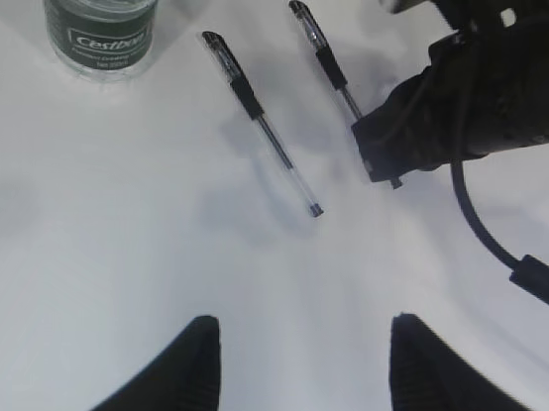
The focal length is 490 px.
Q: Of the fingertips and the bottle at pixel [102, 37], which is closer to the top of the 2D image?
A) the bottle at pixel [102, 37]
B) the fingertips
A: A
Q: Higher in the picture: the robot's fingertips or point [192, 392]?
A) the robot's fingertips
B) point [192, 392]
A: A
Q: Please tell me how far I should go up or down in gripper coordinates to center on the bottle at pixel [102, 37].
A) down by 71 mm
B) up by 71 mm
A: B
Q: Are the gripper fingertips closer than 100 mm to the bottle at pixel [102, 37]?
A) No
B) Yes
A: A
